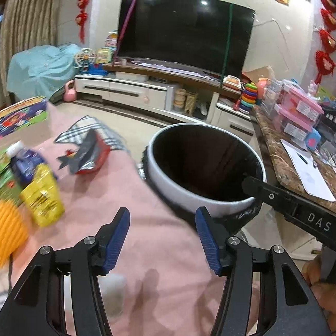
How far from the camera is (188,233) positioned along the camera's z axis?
0.179 meters

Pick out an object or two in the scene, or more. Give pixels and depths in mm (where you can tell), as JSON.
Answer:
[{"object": "blue pouch", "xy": [26, 165], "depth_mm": 158}, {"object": "pink-covered counter", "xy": [158, 258], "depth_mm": 151}, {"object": "yellow pouch", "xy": [43, 199], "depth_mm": 131}, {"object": "plaid cloth", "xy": [86, 126]}, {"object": "colourful box", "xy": [20, 113]}]

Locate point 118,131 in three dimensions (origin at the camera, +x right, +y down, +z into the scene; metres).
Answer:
(-0.388, -0.286, 1.195)

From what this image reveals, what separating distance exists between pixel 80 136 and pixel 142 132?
976mm

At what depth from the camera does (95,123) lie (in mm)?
325

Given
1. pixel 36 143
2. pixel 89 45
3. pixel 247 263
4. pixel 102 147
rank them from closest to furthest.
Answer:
pixel 247 263 < pixel 102 147 < pixel 36 143 < pixel 89 45

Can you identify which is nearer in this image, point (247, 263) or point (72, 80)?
point (247, 263)

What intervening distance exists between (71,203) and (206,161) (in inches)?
11.44

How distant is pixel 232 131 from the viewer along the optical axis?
1138 millimetres

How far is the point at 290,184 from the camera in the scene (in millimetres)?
324

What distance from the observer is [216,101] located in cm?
112.3

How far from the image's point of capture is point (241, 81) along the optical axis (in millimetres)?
1083

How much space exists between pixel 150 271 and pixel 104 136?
0.250m

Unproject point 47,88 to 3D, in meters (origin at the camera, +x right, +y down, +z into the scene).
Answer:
(-1.270, -0.859, 1.176)

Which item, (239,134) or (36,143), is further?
(239,134)

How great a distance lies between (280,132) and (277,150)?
7.33 inches

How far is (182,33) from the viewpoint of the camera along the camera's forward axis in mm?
967

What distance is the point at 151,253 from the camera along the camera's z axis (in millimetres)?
155
